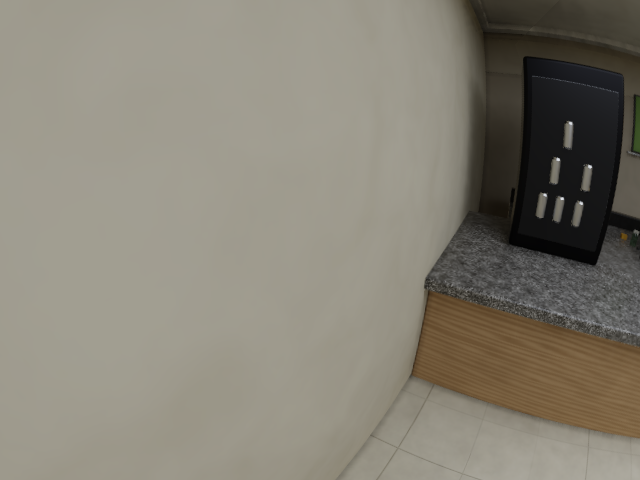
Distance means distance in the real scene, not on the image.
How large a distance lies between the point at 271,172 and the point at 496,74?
11.712 ft

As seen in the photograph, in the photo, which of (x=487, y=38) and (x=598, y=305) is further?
(x=487, y=38)

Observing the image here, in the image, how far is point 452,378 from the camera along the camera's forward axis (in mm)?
1722

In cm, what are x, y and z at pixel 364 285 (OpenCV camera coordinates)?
(13.5, 13.9, 86.5)

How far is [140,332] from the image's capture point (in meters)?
0.329

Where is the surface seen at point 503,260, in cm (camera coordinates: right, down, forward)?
(119.1, 13.3, 161.2)

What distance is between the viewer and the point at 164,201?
0.330 m

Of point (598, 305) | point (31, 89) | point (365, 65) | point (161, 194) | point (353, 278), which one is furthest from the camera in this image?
point (598, 305)

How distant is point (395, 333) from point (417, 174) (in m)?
0.732

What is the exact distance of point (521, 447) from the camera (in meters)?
1.193

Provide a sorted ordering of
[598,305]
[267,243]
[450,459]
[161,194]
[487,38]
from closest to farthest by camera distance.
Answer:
[161,194], [267,243], [598,305], [450,459], [487,38]

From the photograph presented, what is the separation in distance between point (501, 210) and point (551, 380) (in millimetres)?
2467

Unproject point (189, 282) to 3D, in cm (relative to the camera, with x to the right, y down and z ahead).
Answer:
(-18.8, 6.1, 38.5)

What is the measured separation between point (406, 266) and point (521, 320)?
85.0cm

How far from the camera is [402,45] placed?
30.25 inches

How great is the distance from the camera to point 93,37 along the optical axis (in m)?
0.192

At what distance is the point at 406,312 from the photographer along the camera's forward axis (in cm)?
135.2

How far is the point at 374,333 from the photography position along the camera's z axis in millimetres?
1044

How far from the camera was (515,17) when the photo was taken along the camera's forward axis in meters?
1.885

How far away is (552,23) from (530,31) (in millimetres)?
324

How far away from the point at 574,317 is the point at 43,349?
1.820 meters

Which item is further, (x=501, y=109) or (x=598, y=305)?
(x=501, y=109)
